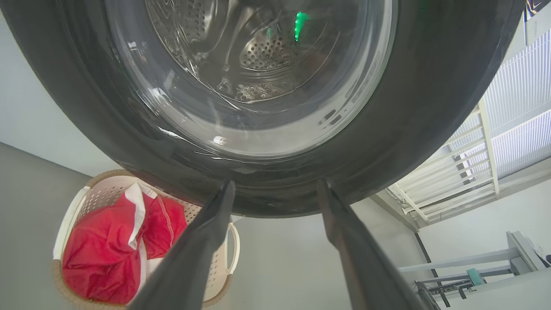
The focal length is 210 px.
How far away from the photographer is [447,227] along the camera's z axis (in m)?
2.14

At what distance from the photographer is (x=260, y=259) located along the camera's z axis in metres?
0.75

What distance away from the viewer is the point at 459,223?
2.08 m

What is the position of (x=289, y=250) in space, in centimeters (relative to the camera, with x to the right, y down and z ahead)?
(5.2, 35.6, 88.7)

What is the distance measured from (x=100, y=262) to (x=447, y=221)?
2792 millimetres

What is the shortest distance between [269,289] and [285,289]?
0.271ft

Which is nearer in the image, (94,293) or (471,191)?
(94,293)

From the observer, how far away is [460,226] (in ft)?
6.78

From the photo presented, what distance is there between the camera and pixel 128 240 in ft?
1.18

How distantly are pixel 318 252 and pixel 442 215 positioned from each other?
188.1 centimetres

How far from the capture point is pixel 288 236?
0.93 metres

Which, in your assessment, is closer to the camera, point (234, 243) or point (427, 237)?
point (234, 243)

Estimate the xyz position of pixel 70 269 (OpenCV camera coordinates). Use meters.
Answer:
(-0.329, 0.162, 0.314)

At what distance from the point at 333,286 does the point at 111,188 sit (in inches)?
38.40

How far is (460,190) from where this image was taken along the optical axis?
1.95 metres

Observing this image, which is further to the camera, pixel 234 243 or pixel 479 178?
pixel 479 178

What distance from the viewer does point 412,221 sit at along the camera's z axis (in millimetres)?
2235

